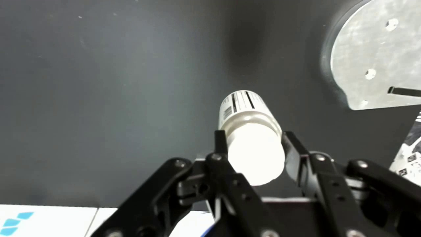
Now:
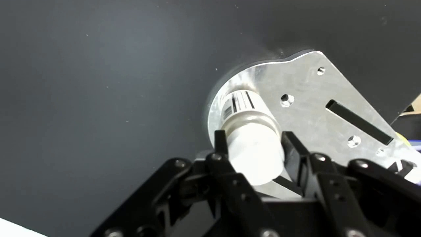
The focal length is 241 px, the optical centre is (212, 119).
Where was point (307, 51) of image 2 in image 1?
out of view
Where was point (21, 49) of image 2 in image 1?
[175, 73]
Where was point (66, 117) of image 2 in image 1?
[216, 111]
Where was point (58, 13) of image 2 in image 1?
[195, 35]
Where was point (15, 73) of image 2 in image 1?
[174, 94]
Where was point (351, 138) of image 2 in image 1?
out of view
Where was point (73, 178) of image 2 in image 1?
hidden
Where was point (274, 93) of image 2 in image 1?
[379, 23]
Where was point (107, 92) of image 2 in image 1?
[242, 79]
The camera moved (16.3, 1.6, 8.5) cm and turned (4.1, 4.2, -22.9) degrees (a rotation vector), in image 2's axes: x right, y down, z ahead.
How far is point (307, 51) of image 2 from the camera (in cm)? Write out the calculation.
In image 1: out of view, so can't triangulate
Estimated depth ≈ 26.5 cm
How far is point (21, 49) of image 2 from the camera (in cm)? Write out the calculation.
In image 1: (175, 73)
Lens distortion: small
Corrected for the turn = (175, 73) rotated by (-4.1, -4.2, 22.9) degrees = (175, 76)
Disparity in x = 175 − 21 = 154 px
Pixels from centre = 175 − 212 = -37 px
Depth = (focal length × move right − pixels from centre × move ahead) / disparity = (241 × 16.3 − (-37) × 8.5) / 154 = (3928.3 − (-314.5)) / 154 = 4242.8 / 154 = 27.6 cm
